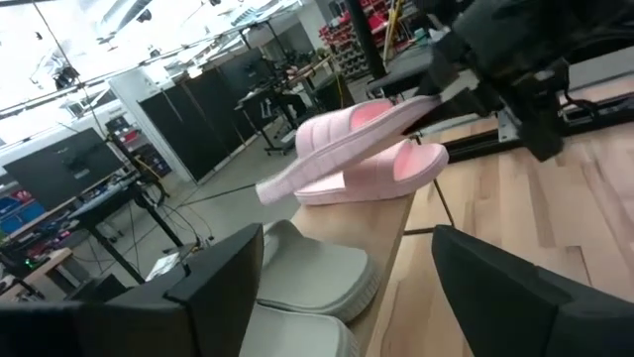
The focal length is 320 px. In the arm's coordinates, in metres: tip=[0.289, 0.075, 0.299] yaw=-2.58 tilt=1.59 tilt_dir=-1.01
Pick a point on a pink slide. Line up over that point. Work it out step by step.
Pink slide: pixel (341, 149)
Spot straight below the gripper: below the picture
Error right in the picture ≈ 0.001 m
Error up in the picture ≈ 0.195 m
Picture right, in the arm's axes = (cos(yaw), sin(yaw)) = (cos(-2.58), sin(-2.58)) = (-0.846, -0.533)
Picture up, in the arm's axes = (-sin(yaw), cos(yaw)) = (0.533, -0.846)
Move = error right × picture right + error up × picture up = 0.001 × (-0.846, -0.533) + 0.195 × (0.533, -0.846) = (0.103, -0.166) m
Target = tip + move = (0.289, 0.075) + (0.103, -0.166) = (0.392, -0.091) m
Length of the move = √(0.103² + (-0.166)²) = 0.195 m
Lined up to begin with (within 0.02 m)? 0.195 ≥ 0.02, so no
